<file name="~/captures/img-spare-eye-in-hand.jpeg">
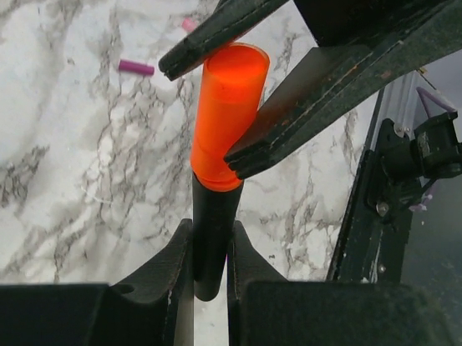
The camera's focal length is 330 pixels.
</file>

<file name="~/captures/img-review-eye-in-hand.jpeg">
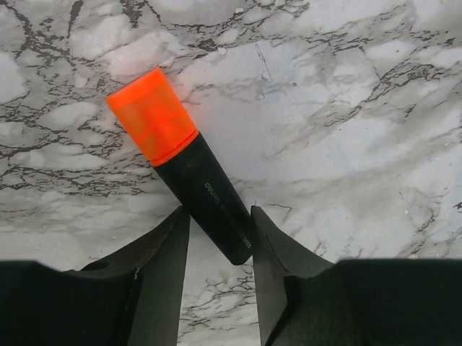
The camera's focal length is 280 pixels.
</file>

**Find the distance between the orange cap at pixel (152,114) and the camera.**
113 mm.

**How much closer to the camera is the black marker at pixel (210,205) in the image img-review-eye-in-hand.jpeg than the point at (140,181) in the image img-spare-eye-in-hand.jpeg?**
229 mm.

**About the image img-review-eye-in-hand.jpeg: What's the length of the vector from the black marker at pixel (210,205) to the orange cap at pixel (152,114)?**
48 mm.

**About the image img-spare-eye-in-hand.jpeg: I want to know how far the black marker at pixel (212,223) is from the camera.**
116 mm.

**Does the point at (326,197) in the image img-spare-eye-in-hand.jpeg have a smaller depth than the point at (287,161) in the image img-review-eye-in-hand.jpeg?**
No.

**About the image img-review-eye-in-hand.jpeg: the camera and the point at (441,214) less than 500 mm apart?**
Yes.

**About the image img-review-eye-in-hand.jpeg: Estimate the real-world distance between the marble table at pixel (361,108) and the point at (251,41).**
68 mm.

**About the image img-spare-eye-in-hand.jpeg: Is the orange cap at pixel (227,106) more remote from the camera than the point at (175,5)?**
No.

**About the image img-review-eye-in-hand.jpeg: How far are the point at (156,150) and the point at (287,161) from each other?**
70 mm.

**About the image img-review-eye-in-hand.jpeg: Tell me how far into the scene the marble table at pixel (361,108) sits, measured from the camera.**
147 mm.

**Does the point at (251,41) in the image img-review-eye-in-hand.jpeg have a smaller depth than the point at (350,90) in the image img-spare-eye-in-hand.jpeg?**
No.

